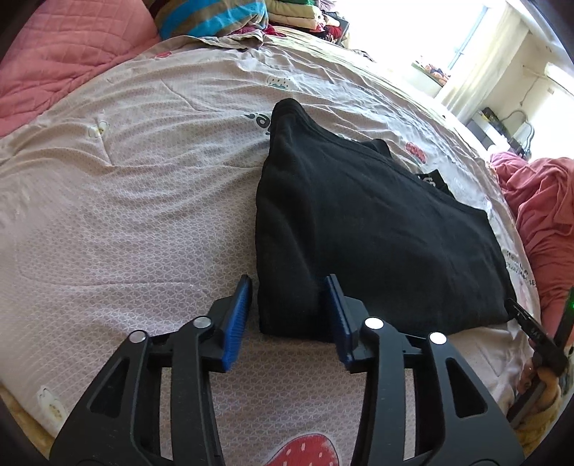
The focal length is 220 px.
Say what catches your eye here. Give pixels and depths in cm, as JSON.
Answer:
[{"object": "bed sheet", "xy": [143, 200], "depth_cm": 13.9}]

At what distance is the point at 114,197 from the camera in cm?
13.0

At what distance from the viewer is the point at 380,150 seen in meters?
0.267

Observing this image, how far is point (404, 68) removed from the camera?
184.2cm

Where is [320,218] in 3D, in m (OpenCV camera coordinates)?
(0.023, -0.007, 0.146)

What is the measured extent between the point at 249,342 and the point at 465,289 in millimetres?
203

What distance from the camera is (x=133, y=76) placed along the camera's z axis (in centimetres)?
22.5

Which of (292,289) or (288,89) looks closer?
(292,289)

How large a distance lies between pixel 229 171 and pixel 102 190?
11.3 cm

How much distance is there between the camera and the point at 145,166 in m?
0.155

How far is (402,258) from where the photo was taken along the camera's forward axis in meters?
0.149

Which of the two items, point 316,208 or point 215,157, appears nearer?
point 316,208

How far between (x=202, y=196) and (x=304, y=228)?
0.082 metres

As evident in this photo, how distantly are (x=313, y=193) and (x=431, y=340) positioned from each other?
0.394 feet

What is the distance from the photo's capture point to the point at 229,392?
0.090 metres

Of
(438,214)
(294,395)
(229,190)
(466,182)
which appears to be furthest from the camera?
(466,182)

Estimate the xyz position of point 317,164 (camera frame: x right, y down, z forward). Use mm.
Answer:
(26, -55, 182)

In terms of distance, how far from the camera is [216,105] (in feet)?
0.796
